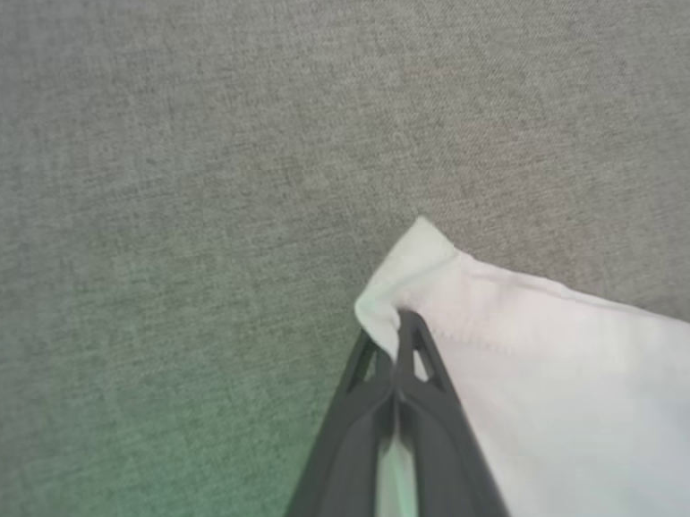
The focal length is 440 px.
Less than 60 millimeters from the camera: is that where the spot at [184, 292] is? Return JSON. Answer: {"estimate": false}
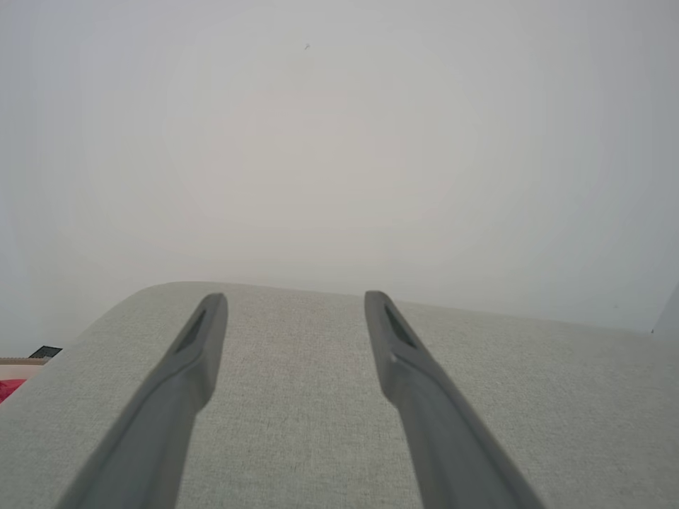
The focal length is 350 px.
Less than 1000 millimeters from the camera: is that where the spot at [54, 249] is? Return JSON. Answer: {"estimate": true}
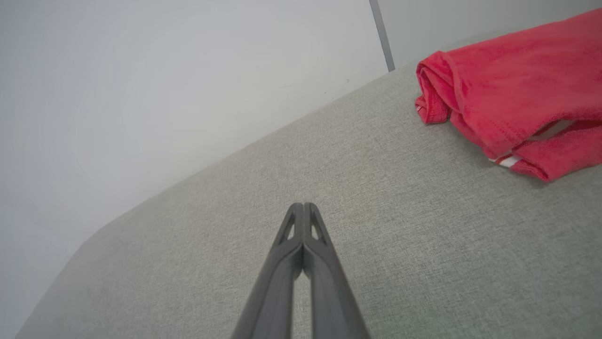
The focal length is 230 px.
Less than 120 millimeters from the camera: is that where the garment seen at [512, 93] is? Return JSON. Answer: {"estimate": false}
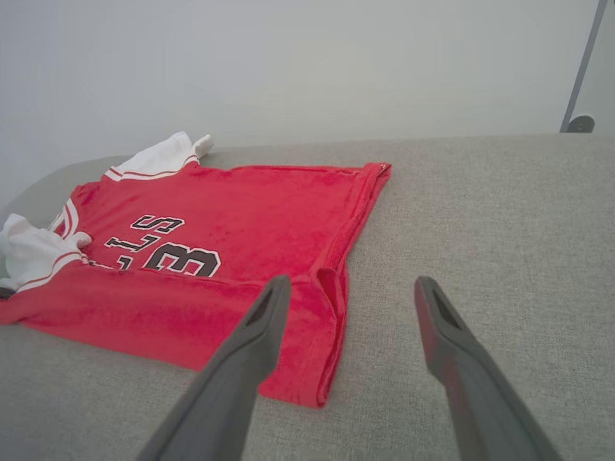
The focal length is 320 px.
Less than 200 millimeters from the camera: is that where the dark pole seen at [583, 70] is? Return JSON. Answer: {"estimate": false}
